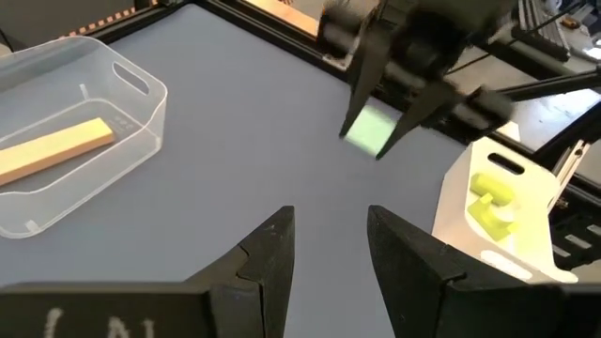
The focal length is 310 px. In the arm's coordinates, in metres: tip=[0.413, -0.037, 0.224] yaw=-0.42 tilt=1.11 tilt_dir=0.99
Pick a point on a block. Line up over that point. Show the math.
Block: at (34, 155)
Spot straight below the gripper: below the image
Error right in the image: about -0.232 m
Error up in the image: about 0.155 m
Image right, in the arm's axes = (cos(yaw), sin(yaw)) = (cos(-0.42), sin(-0.42)) = (0.913, -0.408)
Image up, in the arm's axes = (-sin(yaw), cos(yaw)) = (0.408, 0.913)
Move = error right * image right + error up * image up = -0.232 * (0.913, -0.408) + 0.155 * (0.408, 0.913) = (-0.149, 0.236) m
New position = tip + move = (0.413, -0.037) + (-0.149, 0.236) = (0.264, 0.199) m
Length of the move = sqrt((-0.149)^2 + 0.236^2) = 0.279 m
Lined up already (within 0.02 m)? 0.279 >= 0.02, so no
